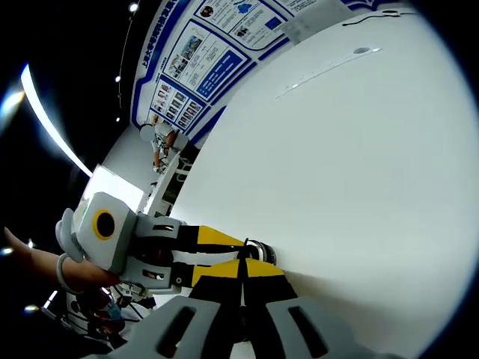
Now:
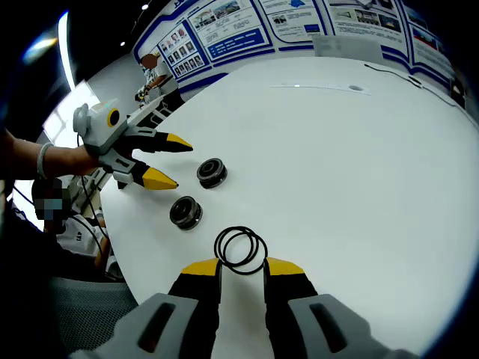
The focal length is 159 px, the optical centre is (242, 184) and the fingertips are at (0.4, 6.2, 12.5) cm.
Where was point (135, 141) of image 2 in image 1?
[156, 243]
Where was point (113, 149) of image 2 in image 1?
[132, 258]
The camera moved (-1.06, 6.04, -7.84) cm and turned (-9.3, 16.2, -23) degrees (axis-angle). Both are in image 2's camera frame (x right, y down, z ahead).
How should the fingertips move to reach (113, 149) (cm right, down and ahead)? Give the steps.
Same point in image 1: (132, 258)
Lens distortion: too large to triangulate
Depth ≈ 17.7 cm
Right of the camera ≈ -19.6 cm
Down from the camera ≈ -5.3 cm
From the fingertips = (right, down, depth) - fingertips = (-19.6, -5.3, 17.7) - (0.4, 6.2, 12.5) = (-20.0, -11.5, 5.2) cm
Between the fingers? no
